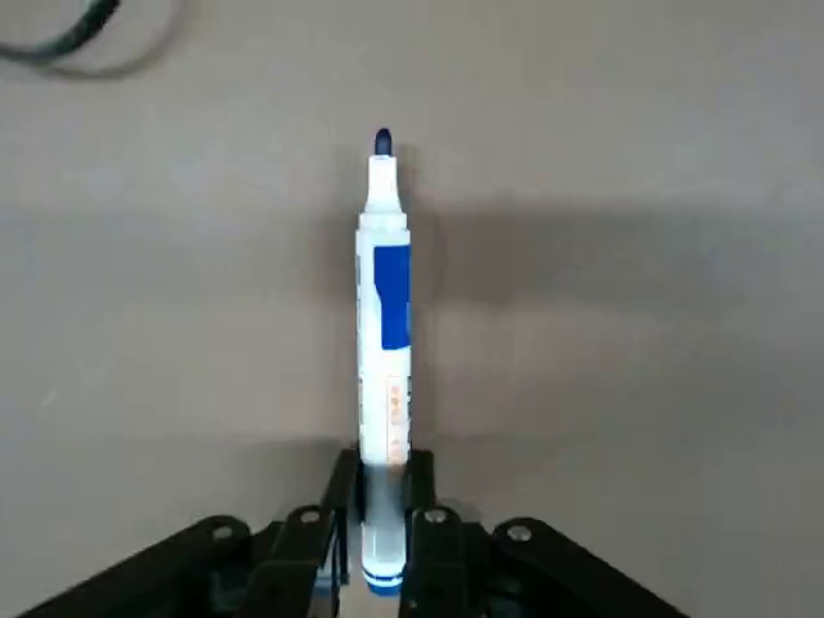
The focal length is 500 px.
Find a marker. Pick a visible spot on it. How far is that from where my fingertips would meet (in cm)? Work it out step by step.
Where the fingertips would meet: at (387, 478), depth ≈ 15.6 cm
Marker: at (381, 238), depth ≈ 12.9 cm
Forward = object depth − fingertip depth = 12.9 − 15.6 = -2.7 cm
Right of the fingertips ≈ 0.0 cm
Down from the fingertips ≈ -7.1 cm
Straight-line distance = √(forward² + right² + down²) = √((-2.7)² + 0.0² + (-7.1)²) = 7.6 cm
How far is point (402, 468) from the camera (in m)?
0.14
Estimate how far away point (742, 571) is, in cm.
17.6
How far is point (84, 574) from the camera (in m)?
0.17
